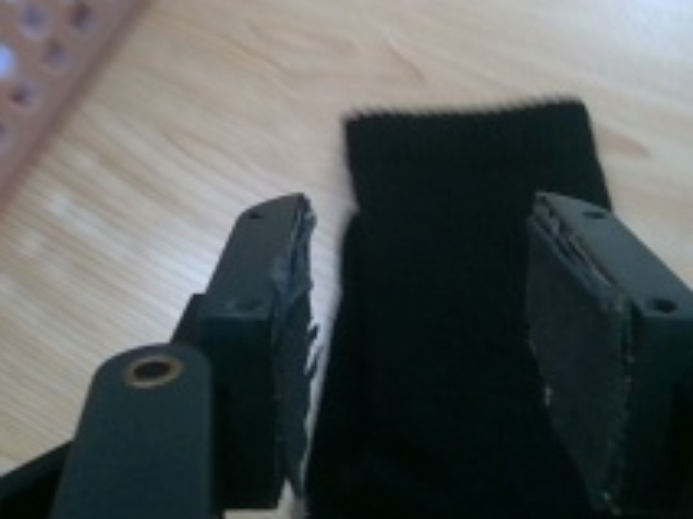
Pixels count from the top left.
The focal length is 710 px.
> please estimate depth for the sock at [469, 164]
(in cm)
Maybe 21.2 cm.
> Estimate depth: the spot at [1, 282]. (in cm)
20.7 cm or so.
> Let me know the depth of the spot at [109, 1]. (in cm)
I'd estimate 22.1 cm.
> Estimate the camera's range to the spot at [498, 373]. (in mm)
Roughly 190 mm.
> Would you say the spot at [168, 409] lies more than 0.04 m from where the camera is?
yes
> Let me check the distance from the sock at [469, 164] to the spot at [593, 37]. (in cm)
approx 6.4 cm
